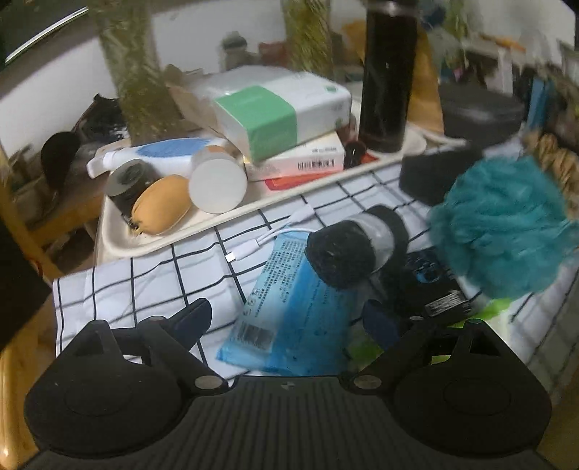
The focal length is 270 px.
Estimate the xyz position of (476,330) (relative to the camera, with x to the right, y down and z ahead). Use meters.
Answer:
(0.069, 0.033, 0.076)

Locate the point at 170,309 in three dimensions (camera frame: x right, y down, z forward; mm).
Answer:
(-92, 55, 195)

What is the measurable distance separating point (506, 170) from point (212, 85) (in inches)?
14.28

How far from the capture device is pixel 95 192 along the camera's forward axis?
1.560 feet

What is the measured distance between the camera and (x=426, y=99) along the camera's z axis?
0.32 m

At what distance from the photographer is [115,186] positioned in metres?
0.25

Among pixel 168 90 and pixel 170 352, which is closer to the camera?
pixel 170 352

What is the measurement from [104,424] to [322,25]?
44.7 centimetres

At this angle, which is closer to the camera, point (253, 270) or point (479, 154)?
point (253, 270)

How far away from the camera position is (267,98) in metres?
0.26

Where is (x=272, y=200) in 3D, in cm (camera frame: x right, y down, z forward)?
(-1.5, -4.0, 26.0)

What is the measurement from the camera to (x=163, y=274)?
8.57 inches

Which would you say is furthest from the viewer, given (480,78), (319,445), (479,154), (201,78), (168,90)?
(480,78)

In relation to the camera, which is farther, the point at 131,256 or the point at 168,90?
the point at 168,90

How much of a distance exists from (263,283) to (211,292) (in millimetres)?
45

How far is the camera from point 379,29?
216 mm

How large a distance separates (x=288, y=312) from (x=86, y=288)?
200 millimetres

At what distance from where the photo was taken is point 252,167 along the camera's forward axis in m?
0.28

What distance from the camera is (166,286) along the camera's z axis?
210mm

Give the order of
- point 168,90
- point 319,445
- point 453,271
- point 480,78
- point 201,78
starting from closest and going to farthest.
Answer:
point 319,445 < point 453,271 < point 168,90 < point 201,78 < point 480,78

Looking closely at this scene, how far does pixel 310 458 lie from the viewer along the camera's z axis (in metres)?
0.04

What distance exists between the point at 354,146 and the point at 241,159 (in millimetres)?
133

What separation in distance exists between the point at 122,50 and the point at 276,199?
286 millimetres
